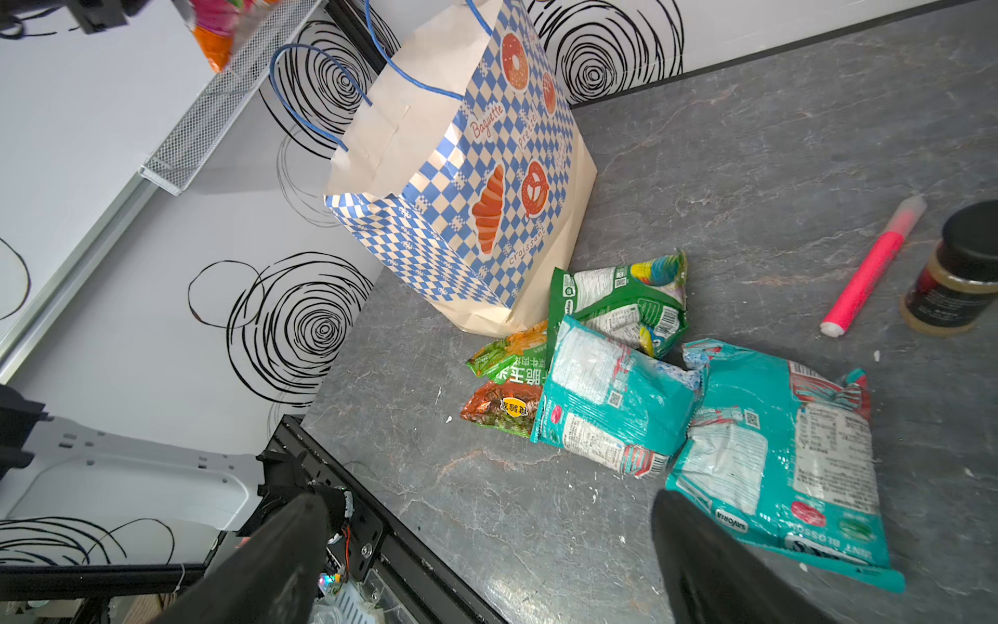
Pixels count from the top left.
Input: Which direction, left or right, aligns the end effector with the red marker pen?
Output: Right
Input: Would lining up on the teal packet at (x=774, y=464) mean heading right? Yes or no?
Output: Yes
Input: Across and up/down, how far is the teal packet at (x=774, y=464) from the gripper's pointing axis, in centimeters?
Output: 21.4 centimeters to the right / 12.4 centimeters down
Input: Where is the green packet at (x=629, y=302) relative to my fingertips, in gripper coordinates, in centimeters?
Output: 14.7 centimeters to the right / 6.6 centimeters down / 25.7 centimeters forward
